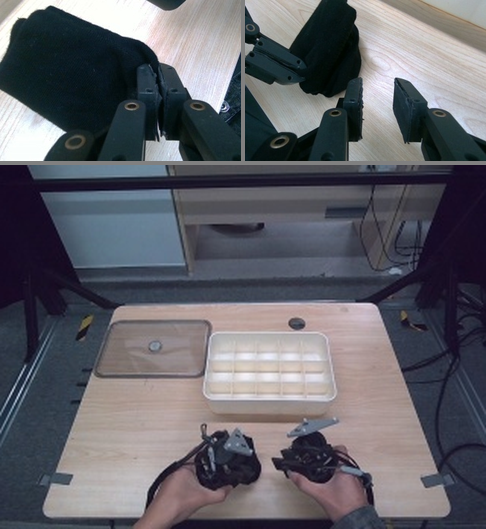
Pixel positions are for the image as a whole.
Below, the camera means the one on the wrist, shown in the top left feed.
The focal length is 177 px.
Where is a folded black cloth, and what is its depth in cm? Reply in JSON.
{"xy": [70, 76], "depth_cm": 9.4}
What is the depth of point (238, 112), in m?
0.225
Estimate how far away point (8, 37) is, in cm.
14.7
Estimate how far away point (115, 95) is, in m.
0.101
